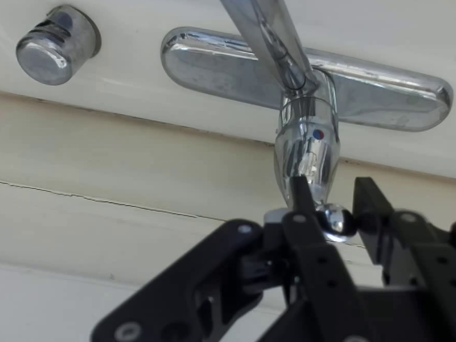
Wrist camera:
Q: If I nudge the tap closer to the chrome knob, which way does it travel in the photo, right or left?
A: left
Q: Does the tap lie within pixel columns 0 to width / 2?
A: no
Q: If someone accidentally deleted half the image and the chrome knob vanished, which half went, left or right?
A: left
